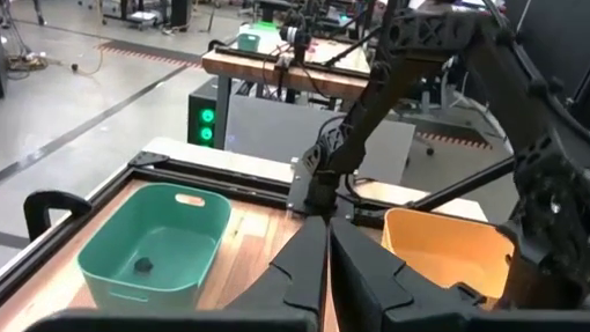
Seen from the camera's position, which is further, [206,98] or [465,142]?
[465,142]

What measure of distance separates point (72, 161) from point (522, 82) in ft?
8.625

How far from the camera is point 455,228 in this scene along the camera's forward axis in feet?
2.074

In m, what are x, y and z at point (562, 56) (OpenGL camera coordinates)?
(2.102, 0.862, -2.910)

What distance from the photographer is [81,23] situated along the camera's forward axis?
5.409 m

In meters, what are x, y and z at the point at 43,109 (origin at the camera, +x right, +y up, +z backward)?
(-2.025, 0.455, -3.008)

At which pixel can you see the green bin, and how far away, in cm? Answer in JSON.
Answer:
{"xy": [156, 244], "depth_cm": 57.2}

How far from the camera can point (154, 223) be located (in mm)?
593

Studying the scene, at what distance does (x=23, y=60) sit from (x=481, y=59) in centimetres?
447.0

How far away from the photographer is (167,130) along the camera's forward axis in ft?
9.882

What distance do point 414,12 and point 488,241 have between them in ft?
1.330

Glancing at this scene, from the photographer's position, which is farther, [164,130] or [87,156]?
[164,130]

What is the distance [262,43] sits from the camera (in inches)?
78.59

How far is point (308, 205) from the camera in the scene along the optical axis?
2.325ft

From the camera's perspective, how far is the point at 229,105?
169.9cm

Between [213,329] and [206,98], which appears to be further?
[206,98]

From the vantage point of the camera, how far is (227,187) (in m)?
0.744

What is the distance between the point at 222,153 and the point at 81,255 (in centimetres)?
45.2
